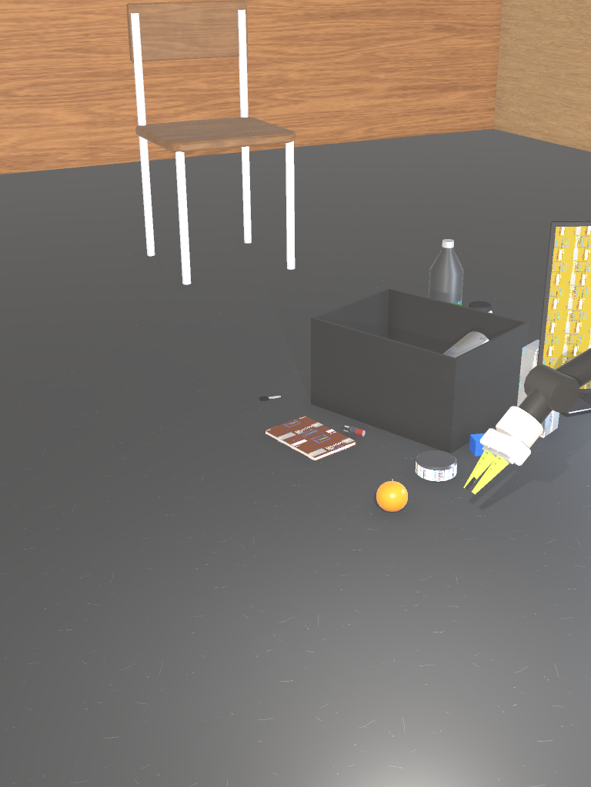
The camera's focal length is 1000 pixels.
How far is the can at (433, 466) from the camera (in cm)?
202.4
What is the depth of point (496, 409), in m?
2.265
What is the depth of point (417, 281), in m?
3.290
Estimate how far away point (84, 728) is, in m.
1.400
